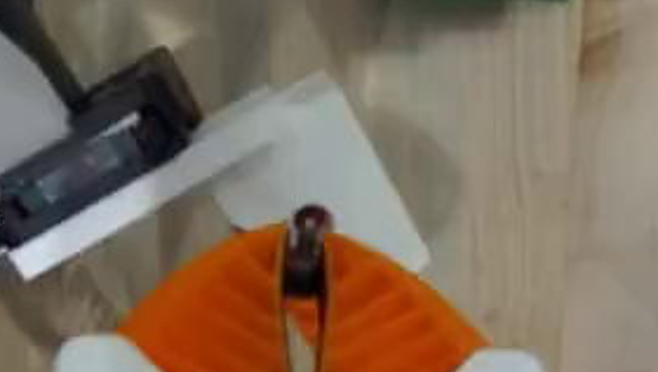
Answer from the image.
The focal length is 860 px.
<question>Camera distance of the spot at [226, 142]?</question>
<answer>0.194 m</answer>
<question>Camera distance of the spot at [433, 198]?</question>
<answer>0.399 m</answer>
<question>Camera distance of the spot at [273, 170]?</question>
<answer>0.209 m</answer>
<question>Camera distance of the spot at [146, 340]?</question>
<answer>0.163 m</answer>
